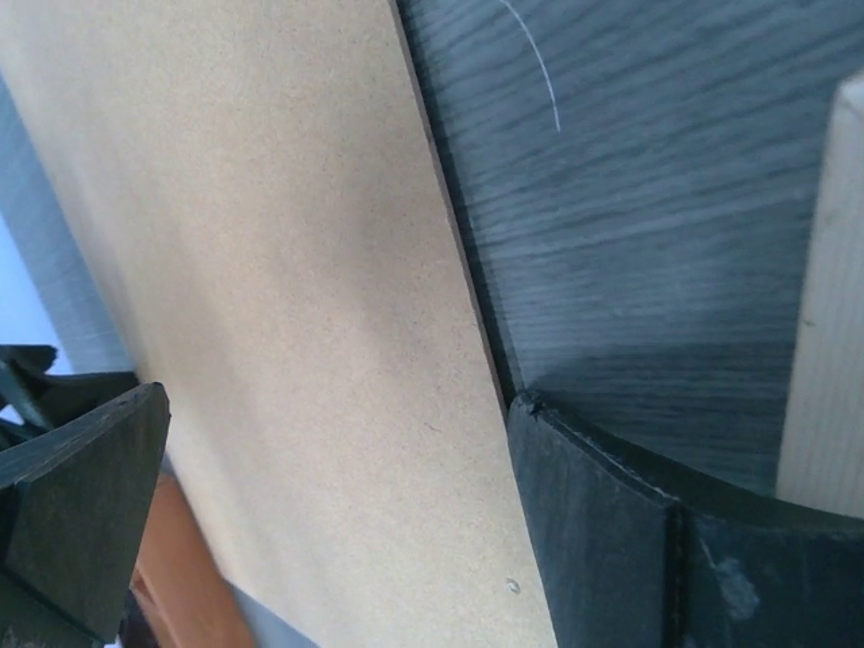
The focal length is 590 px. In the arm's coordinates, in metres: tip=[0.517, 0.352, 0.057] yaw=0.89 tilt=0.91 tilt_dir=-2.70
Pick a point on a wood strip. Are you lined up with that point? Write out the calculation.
Wood strip: at (852, 458)
Going straight down, the gripper lands at: (421, 356)
Offset right in the image ≈ 0.093 m
Offset up in the image ≈ 0.036 m (measured parallel to the ground, though from here the point appears below the landing spot)
Image right, in the arm's axes = (cos(yaw), sin(yaw)) = (cos(0.89), sin(0.89)) = (0.629, 0.777)
Image up, in the arm's axes = (-sin(yaw), cos(yaw)) = (-0.777, 0.629)
Move = offset right × image right + offset up × image up = 0.093 × (0.629, 0.777) + 0.036 × (-0.777, 0.629) = (0.031, 0.095) m
Goal = tip + move = (0.517, 0.352) + (0.031, 0.095) = (0.548, 0.447) m
Length of the move = √(0.031² + 0.095²) = 0.100 m
Lined up (within 0.02 m)? 0.100 ≥ 0.02, so no
